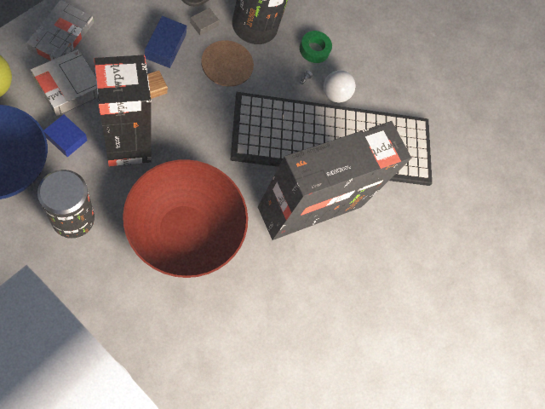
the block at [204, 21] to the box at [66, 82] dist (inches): 11
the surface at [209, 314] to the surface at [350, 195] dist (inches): 11
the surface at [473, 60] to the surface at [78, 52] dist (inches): 30
